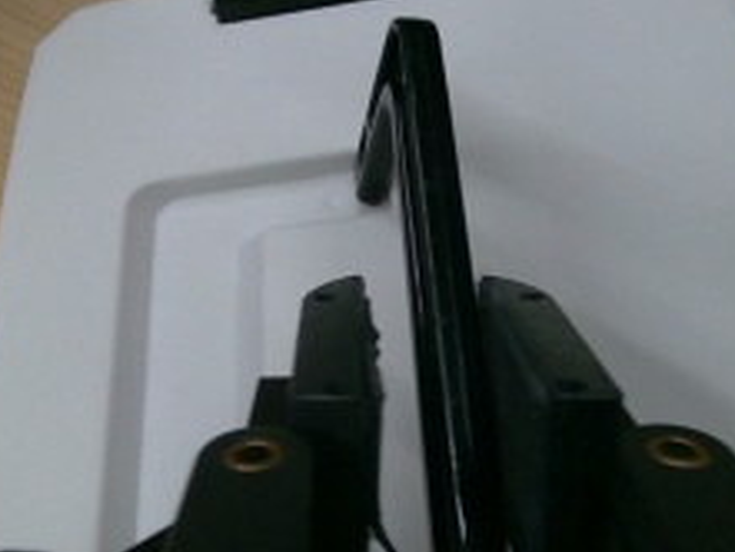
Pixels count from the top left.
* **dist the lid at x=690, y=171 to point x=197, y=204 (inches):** 4.1
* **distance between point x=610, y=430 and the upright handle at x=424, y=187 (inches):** 1.4
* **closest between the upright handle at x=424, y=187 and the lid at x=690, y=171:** upright handle
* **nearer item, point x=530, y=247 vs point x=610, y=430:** point x=610, y=430
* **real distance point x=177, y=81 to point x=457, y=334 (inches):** 4.7
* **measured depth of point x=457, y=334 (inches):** 3.3
